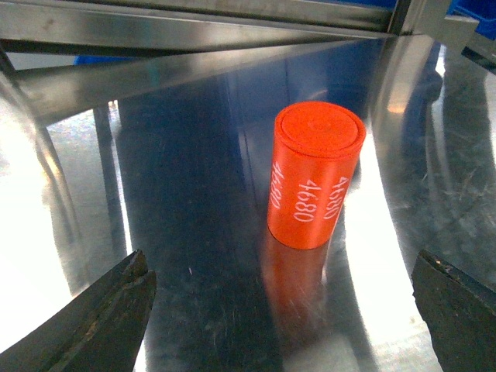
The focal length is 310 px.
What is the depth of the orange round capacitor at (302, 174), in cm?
16.9
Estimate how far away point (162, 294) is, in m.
0.19
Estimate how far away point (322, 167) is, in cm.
15.6
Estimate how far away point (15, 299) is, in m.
0.18
